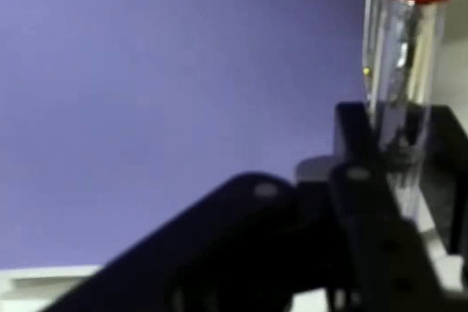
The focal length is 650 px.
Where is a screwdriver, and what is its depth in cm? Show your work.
Position in the image: (406, 50)
Edges: (364, 80), (431, 90)
Size in pixels = √((431 - 364)² + (90 - 80)²) = 68 px
True size ≈ 1.6 cm
Depth = focal length × true size / size in pixels = 650 × 1.6 / 68 = 15.3 cm
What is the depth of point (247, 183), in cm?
12.1
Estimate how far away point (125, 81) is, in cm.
21.9
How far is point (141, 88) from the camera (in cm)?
22.0
